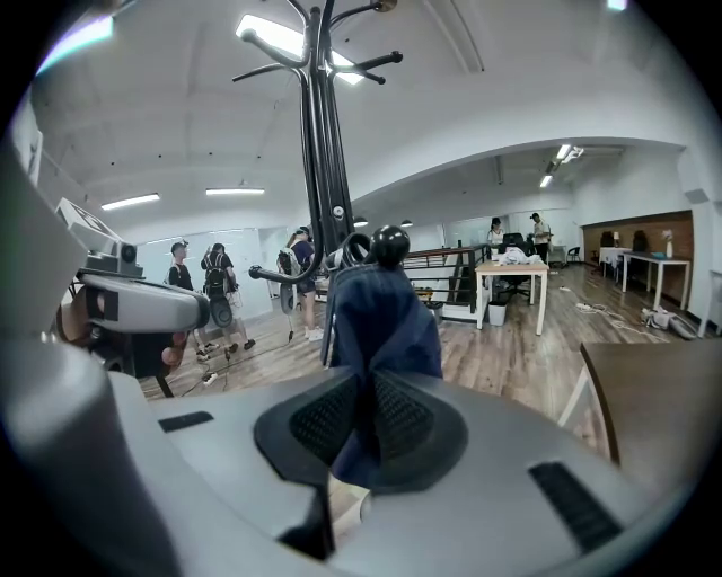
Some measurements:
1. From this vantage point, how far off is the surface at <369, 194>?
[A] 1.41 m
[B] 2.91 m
[B]
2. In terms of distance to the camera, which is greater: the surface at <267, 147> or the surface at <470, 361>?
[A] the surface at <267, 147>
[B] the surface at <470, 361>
[A]
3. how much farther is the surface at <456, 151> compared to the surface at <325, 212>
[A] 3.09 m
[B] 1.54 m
[B]
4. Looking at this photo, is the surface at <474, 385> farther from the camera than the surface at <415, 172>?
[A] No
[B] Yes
[A]
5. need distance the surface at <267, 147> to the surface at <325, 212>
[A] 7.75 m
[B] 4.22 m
[B]
